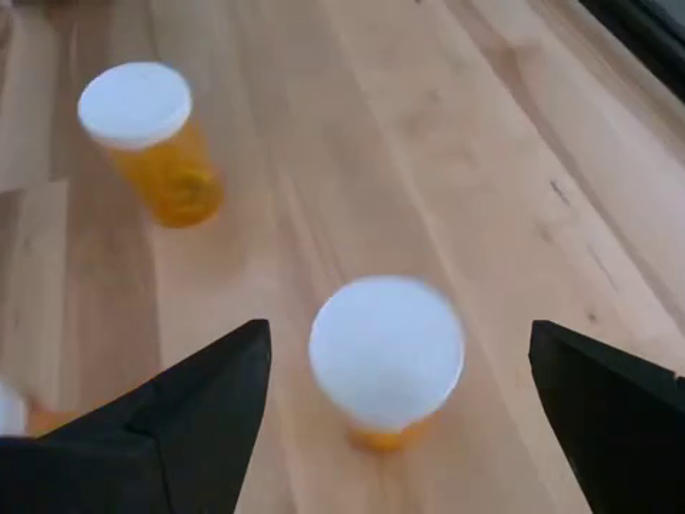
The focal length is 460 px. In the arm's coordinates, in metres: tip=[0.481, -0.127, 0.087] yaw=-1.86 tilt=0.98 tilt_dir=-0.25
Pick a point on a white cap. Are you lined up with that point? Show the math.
White cap: pixel (386, 350)
Spot straight below the gripper: (406, 374)
Gap right in the picture ≈ -0.005 m
Gap up in the picture ≈ 0.007 m
Picture right, in the arm's axes = (cos(yaw), sin(yaw)) = (cos(-1.86), sin(-1.86)) = (-0.285, -0.958)
Picture up, in the arm's axes = (-sin(yaw), cos(yaw)) = (0.958, -0.285)
Move = gap right · picture right + gap up · picture up = -0.005 · (-0.285, -0.958) + 0.007 · (0.958, -0.285) = (0.008, 0.003) m
Goal = tip + move = (0.481, -0.127) + (0.008, 0.003) = (0.489, -0.124) m
Length of the move = √(0.008² + 0.003²) = 0.009 m
Lined up (within 0.02 m)? 0.009 < 0.02, so yes
